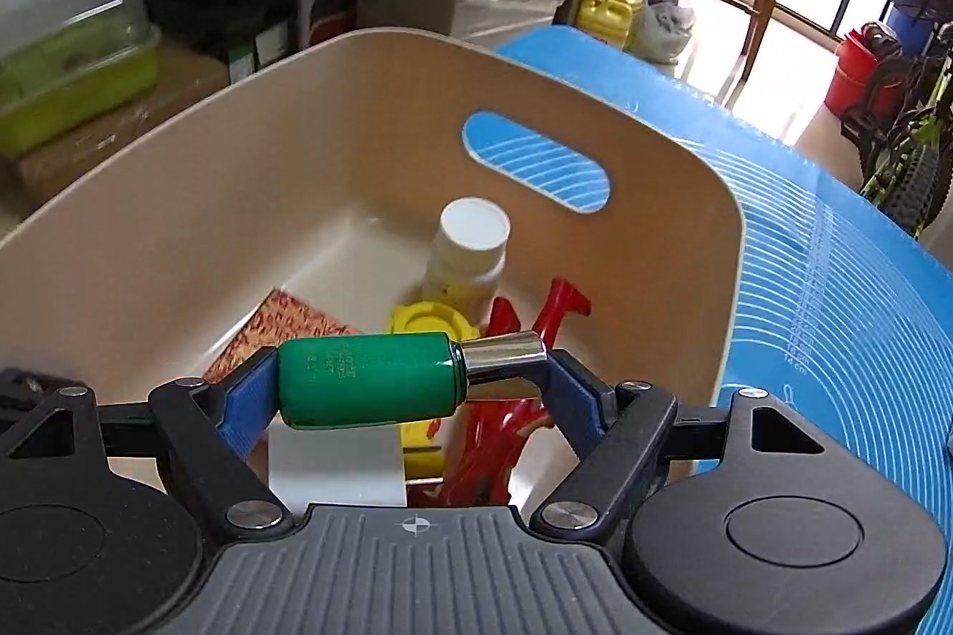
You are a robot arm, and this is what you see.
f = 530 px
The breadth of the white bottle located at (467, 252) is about 0.034 m.
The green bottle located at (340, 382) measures 0.021 m across.
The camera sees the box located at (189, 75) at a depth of 0.812 m.
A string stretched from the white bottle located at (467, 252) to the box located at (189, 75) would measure 0.764 m.
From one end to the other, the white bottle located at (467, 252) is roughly 0.052 m.
